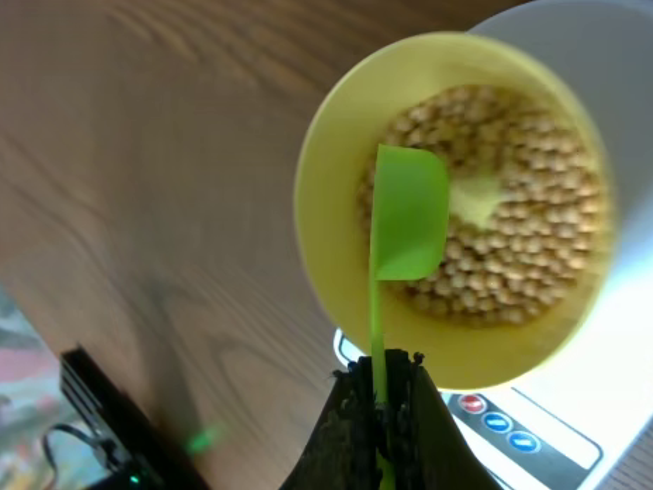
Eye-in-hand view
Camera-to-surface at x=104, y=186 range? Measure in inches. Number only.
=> 18.7
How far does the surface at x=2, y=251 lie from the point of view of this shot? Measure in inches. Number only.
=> 28.1
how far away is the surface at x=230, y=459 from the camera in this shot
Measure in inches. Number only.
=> 16.3
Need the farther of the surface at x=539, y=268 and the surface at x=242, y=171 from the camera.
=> surface at x=242, y=171
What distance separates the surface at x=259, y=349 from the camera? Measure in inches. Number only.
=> 14.1
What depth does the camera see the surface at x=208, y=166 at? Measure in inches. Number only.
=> 14.1
